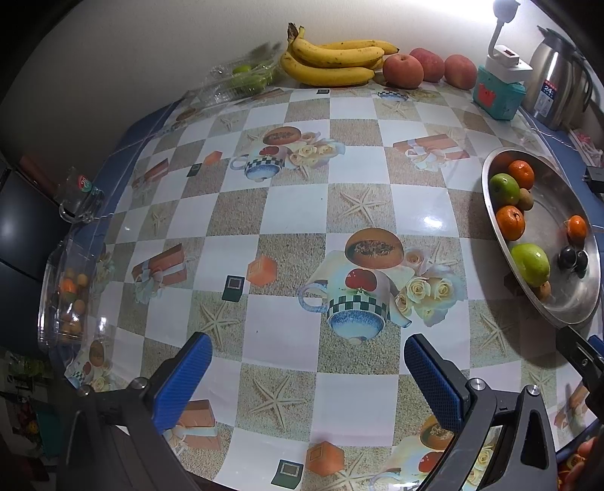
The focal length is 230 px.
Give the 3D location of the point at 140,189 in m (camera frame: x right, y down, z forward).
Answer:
(-0.291, -0.134, 0.316)

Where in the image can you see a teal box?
[498,94]

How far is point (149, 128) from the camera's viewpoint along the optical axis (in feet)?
1.384

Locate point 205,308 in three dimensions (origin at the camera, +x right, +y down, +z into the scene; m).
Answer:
(-0.100, 0.043, 0.213)

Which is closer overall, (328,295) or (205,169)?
(328,295)

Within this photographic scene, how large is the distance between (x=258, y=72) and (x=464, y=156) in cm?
37.8

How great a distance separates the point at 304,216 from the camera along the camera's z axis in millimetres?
231

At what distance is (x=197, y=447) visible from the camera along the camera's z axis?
0.160 metres

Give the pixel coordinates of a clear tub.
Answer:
(64, 294)

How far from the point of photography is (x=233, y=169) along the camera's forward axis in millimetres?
278

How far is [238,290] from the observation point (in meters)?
0.214

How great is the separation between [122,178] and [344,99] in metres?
0.463

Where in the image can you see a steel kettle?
(553, 90)

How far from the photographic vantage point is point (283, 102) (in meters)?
0.317

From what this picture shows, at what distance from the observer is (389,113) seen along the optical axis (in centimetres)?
27.1

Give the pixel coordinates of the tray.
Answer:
(577,306)

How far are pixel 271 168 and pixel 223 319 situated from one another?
18.4 centimetres

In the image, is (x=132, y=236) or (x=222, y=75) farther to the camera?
(x=222, y=75)

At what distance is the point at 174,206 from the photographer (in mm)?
277

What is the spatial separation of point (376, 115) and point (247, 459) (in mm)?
439

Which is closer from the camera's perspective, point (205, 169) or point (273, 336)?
point (273, 336)
